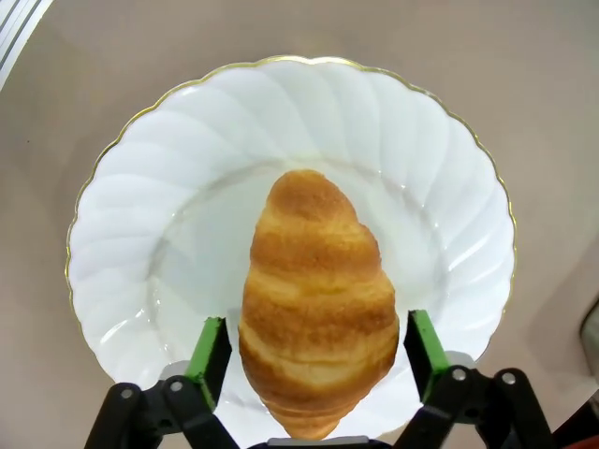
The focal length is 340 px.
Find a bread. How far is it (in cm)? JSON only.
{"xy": [318, 280], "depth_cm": 11.3}
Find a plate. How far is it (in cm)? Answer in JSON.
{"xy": [168, 187], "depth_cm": 12.4}
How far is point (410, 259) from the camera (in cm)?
14.8
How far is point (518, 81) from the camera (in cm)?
12.9
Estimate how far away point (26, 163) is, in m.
0.121
